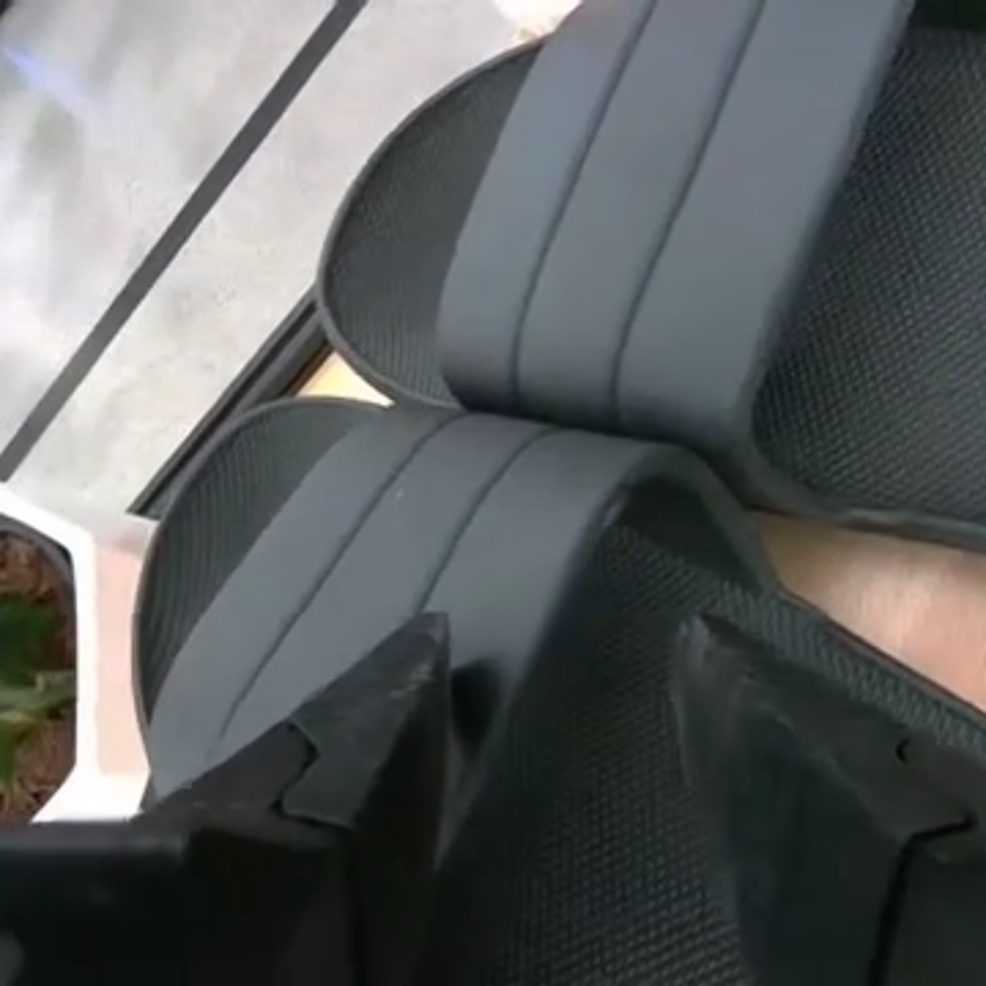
Operator: On the wrist camera, does the arm need to shift up or down to be pointed dead at the black slide seen at (x=664, y=236)?
Robot: Up.
Operator: Check whether the black slide seen at (x=664, y=236) lies right of the TCP.
Robot: Yes.
